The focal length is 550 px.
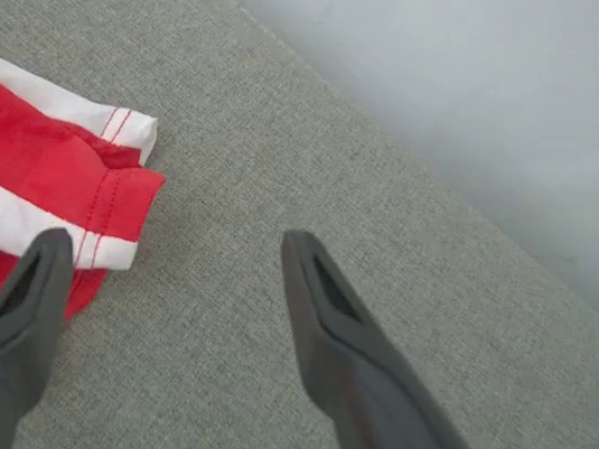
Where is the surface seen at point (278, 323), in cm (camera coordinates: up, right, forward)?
(-4.1, -1.0, 23.7)

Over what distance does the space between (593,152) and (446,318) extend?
153 mm

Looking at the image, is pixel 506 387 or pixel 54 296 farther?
pixel 506 387

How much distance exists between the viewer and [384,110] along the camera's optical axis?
1.364 ft

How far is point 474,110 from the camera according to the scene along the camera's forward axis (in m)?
0.376

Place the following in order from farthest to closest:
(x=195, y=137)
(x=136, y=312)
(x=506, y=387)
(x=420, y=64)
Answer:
(x=420, y=64), (x=506, y=387), (x=195, y=137), (x=136, y=312)

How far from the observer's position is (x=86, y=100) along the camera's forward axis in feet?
0.721

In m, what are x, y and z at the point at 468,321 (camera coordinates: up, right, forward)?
(-0.046, 0.078, 0.289)

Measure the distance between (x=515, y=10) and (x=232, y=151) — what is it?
170mm

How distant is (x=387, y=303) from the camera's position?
26.8cm

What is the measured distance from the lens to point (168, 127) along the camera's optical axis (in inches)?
9.41

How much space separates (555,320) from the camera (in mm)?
319

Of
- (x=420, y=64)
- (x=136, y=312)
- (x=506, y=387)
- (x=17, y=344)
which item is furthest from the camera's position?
(x=420, y=64)

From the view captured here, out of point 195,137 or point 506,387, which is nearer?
point 195,137

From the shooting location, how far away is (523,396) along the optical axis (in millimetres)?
292

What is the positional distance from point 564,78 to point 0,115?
290 millimetres

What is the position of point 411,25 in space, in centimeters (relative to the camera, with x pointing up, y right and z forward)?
(12.0, 6.6, 34.4)

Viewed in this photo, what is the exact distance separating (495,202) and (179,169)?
275mm

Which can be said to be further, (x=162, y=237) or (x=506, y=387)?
(x=506, y=387)

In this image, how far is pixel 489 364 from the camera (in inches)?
11.32

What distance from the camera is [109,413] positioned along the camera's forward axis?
7.63 inches

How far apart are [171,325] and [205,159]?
75 mm

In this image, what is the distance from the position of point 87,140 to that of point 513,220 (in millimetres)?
332
